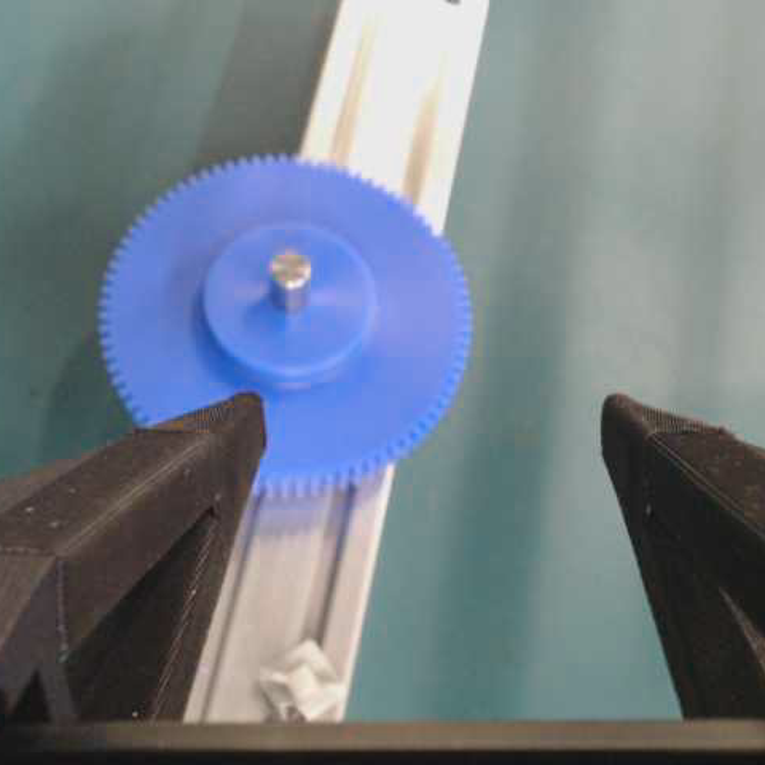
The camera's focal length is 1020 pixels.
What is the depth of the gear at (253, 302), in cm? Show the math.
Physical size: about 12.6 cm
Opposite edges: (128, 232), (446, 410)
Size in pixels = sqrt((446 - 128)^2 + (410 - 232)^2) = 364 px
Depth = focal length * physical size / size in pixels = 1020 * 12.6 / 364 = 35.3 cm
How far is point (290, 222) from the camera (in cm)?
35.3
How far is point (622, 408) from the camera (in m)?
0.158
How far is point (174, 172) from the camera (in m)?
0.426
